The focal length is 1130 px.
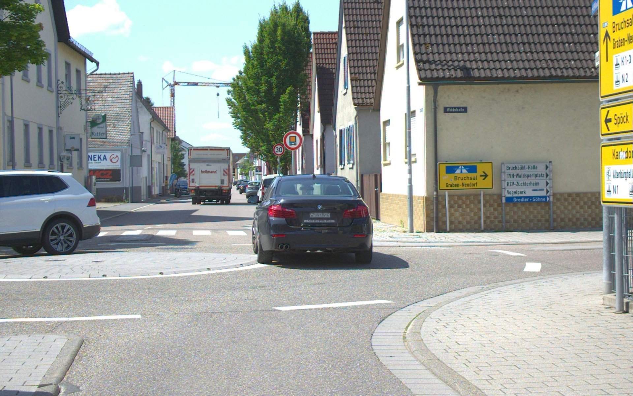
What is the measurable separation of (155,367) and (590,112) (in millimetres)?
21553

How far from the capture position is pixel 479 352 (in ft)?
31.3

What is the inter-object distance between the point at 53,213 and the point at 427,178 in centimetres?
1142

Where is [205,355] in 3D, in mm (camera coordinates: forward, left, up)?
(9495, 915, -1351)

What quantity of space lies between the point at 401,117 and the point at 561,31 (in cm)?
614

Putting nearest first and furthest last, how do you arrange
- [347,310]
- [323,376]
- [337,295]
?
1. [323,376]
2. [347,310]
3. [337,295]

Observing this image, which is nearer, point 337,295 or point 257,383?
point 257,383

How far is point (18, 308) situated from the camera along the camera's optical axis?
42.9 ft

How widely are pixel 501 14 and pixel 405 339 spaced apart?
20.5 metres

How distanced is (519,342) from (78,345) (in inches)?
155

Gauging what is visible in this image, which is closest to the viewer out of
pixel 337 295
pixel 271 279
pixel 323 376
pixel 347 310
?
pixel 323 376

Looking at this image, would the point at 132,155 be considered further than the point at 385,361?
Yes

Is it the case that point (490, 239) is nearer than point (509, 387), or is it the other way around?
point (509, 387)

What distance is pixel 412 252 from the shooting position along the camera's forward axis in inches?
844

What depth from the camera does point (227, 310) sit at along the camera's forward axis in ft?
41.3

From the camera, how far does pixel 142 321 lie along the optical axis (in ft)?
38.7

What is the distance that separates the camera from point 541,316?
38.4ft

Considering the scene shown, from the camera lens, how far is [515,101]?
28.5 m

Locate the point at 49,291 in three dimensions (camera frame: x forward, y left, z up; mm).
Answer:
(14812, 3474, -1274)

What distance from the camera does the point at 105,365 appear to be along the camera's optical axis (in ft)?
30.0

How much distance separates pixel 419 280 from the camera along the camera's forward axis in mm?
15874

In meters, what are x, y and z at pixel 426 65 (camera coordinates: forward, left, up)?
(28.38, -2.81, 3.20)

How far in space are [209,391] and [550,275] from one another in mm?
9578
